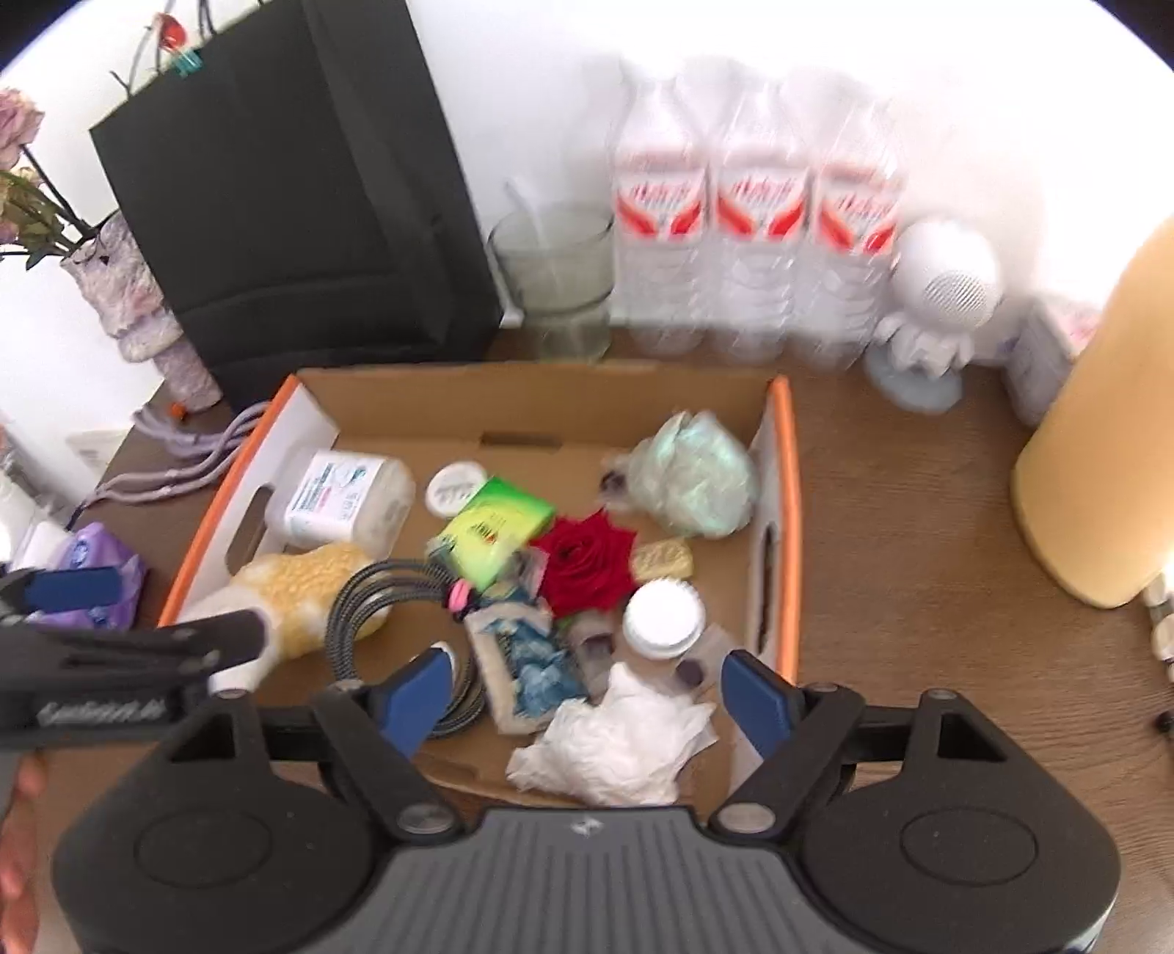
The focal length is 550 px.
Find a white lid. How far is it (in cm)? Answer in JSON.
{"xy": [666, 610], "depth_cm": 27.1}
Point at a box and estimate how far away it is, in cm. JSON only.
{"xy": [544, 428], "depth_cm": 34.8}
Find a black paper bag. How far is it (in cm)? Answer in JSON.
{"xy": [291, 190], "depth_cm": 24.2}
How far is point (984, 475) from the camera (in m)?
0.304
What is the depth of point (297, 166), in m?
0.227
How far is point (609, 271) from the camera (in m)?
0.345
